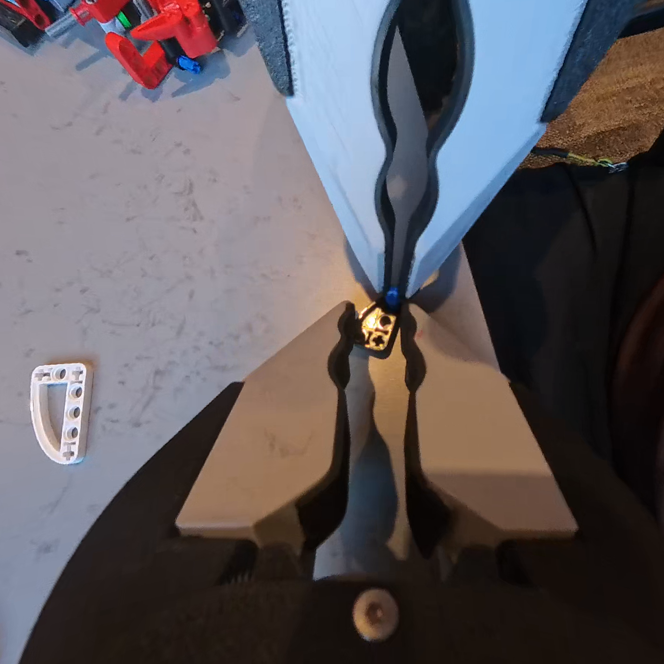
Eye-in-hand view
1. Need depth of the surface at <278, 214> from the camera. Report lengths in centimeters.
The surface at <278, 214> sits about 17.4 cm away.
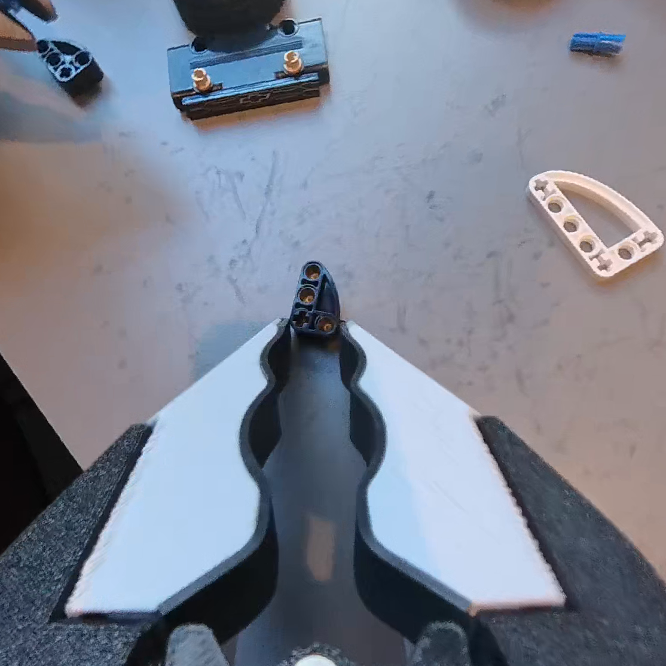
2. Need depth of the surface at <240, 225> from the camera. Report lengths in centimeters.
The surface at <240, 225> sits about 17.0 cm away.
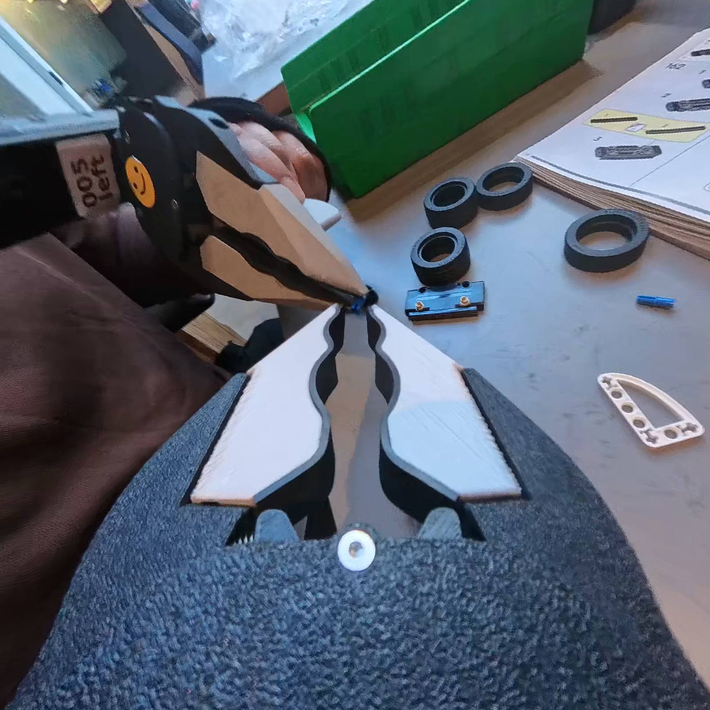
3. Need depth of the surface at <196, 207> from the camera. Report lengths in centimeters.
The surface at <196, 207> sits about 17.6 cm away.
